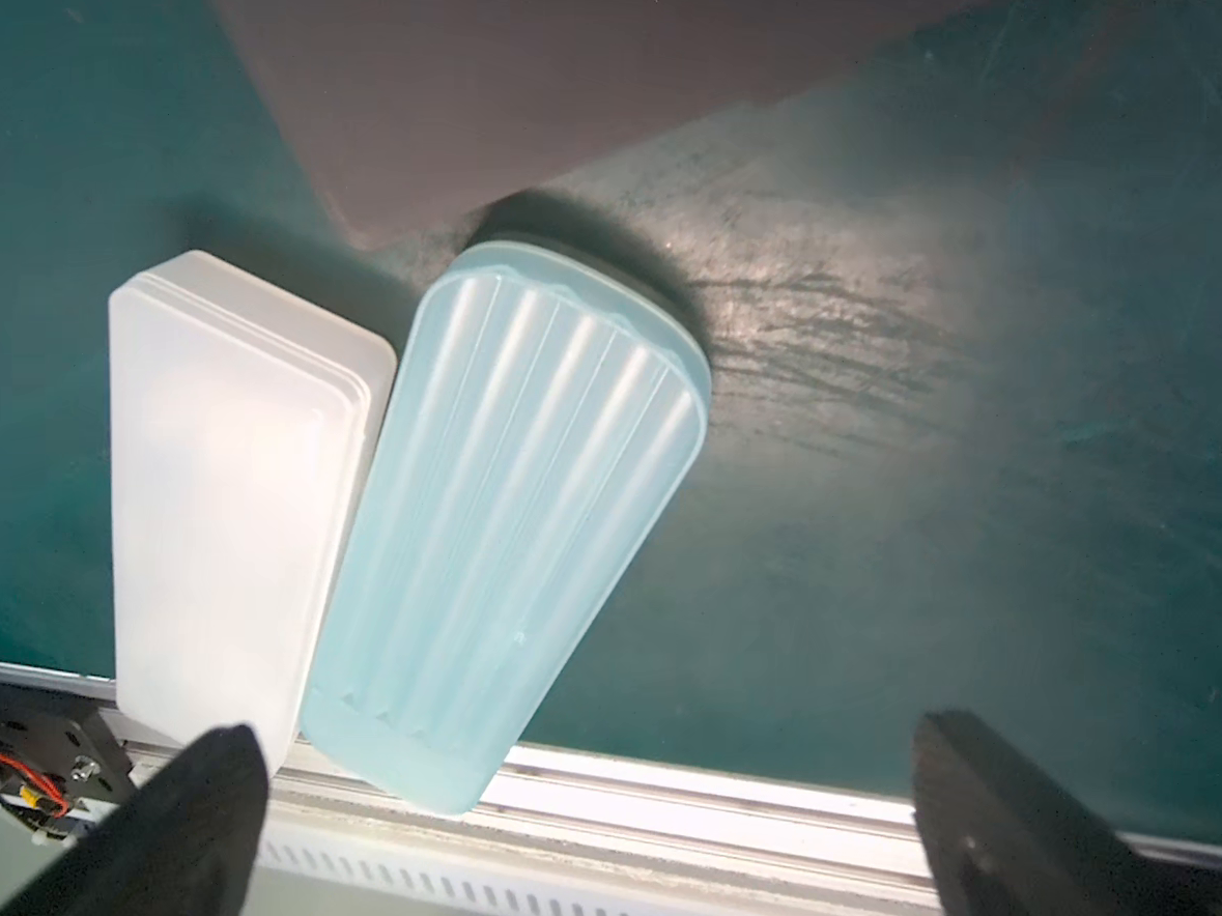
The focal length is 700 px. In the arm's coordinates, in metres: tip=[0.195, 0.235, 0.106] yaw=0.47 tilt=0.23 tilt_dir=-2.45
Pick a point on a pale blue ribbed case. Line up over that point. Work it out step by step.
Pale blue ribbed case: at (545, 423)
Spot straight below the gripper: (656, 439)
Gap right in the picture ≈ -0.028 m
Gap up in the picture ≈ 0.000 m
Picture right, in the arm's axes = (cos(yaw), sin(yaw)) = (cos(0.47), sin(0.47)) = (0.892, 0.453)
Picture up, in the arm's axes = (-sin(yaw), cos(yaw)) = (-0.453, 0.892)
Move = gap right · picture right + gap up · picture up = -0.028 · (0.892, 0.453) + 0.000 · (-0.453, 0.892) = (-0.025, -0.013) m
Goal = tip + move = (0.195, 0.235) + (-0.025, -0.013) = (0.170, 0.222) m
Length of the move = √((-0.025)² + (-0.013)²) = 0.028 m
Lined up to begin with (within 0.02 m)? 0.028 ≥ 0.02, so no
